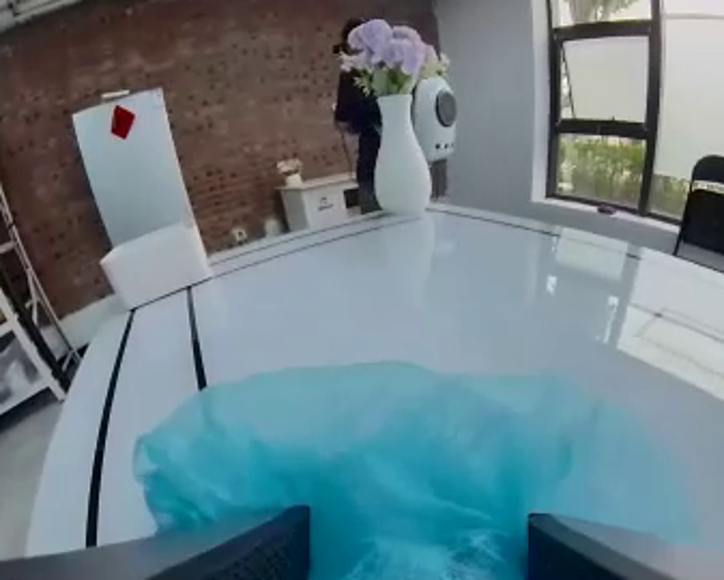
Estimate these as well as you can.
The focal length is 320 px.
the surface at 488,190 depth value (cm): 317
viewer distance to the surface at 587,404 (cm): 13
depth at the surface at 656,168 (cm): 192
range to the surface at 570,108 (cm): 242
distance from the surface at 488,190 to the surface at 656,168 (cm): 157
